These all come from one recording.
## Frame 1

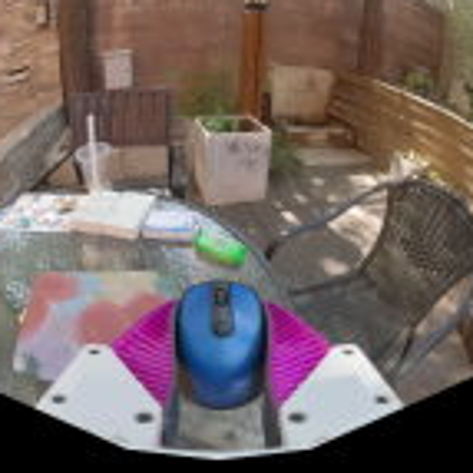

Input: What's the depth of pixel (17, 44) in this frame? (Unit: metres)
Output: The camera is 1.89 m from pixel (17, 44).
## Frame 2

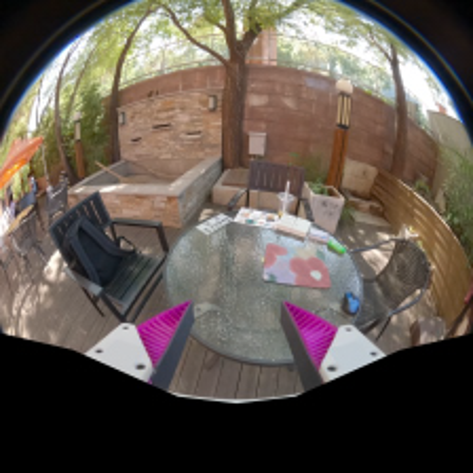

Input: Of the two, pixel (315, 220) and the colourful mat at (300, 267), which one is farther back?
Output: The more distant is pixel (315, 220).
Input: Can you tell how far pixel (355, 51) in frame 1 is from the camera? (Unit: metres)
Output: About 3.11 m from the camera.
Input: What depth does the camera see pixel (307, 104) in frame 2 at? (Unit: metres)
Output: Depth: 2.61 m.
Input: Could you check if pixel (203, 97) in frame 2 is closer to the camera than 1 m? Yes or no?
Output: No
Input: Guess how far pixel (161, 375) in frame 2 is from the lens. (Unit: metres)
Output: About 0.07 m from the camera.
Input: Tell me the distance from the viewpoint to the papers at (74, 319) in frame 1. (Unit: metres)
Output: Looks like 0.37 m.
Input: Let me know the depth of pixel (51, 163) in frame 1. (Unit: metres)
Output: Roughly 1.87 m.
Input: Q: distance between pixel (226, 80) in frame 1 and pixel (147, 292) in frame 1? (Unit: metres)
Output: ~3.20 m
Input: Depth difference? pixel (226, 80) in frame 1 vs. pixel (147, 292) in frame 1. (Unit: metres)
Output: Approximately 2.59 m.
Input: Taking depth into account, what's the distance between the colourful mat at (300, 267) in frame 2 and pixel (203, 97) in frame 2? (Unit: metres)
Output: roughly 3.42 m
